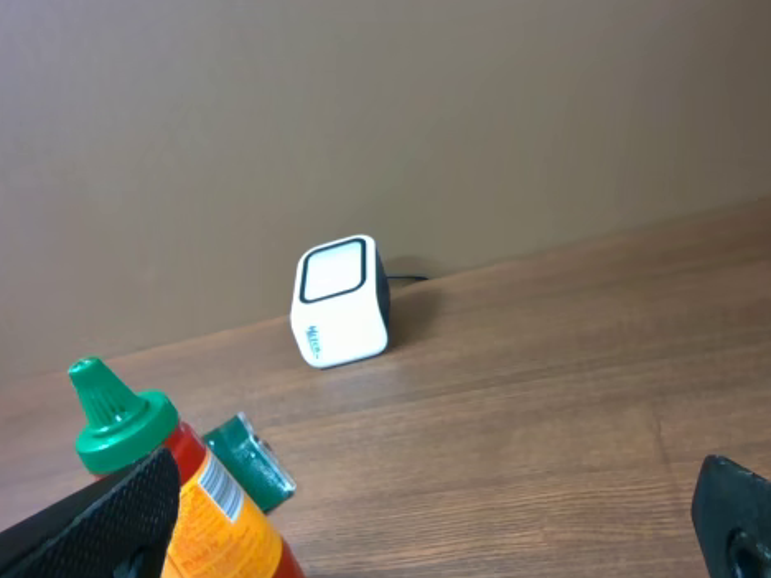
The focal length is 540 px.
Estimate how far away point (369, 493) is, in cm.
36.0
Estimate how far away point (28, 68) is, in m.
0.566
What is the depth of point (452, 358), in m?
0.477
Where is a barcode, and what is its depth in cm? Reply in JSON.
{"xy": [219, 484], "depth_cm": 25.0}
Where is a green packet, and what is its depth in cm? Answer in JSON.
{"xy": [241, 450], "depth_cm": 43.6}
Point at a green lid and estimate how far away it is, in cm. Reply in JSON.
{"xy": [132, 419], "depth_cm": 21.9}
